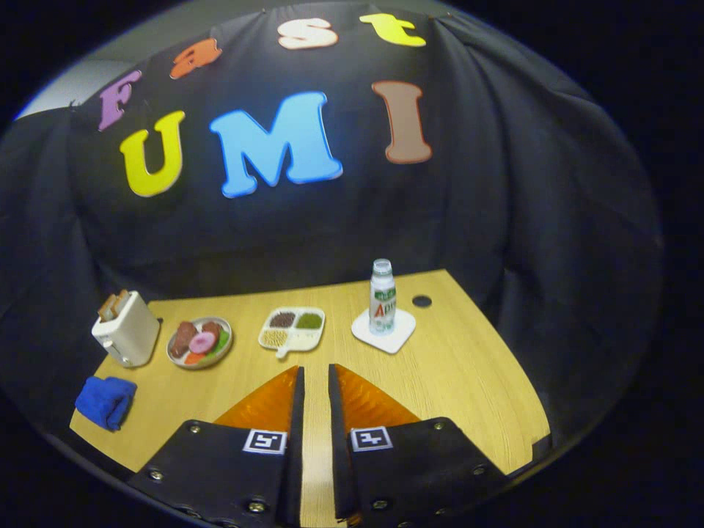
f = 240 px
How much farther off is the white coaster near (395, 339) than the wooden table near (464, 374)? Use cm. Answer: 10.8 cm.
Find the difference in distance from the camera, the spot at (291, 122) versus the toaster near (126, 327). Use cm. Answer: 15.1 cm.
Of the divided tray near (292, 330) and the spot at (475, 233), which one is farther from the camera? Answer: The spot at (475, 233).
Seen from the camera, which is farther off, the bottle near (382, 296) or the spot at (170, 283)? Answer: The spot at (170, 283).
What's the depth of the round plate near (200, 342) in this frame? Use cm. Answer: 44.8 cm.
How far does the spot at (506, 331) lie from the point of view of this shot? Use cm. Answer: 68.2 cm.
